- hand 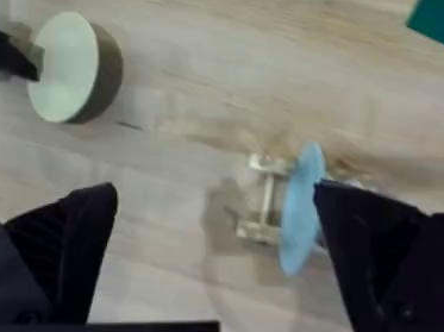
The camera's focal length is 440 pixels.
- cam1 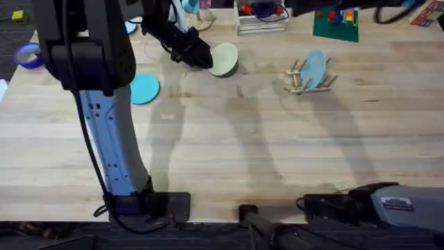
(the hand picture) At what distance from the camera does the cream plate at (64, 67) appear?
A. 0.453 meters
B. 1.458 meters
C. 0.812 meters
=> A.
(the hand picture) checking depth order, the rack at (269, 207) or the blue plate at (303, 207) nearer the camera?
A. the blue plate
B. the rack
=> A.
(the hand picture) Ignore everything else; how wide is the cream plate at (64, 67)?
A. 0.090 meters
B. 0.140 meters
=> A.
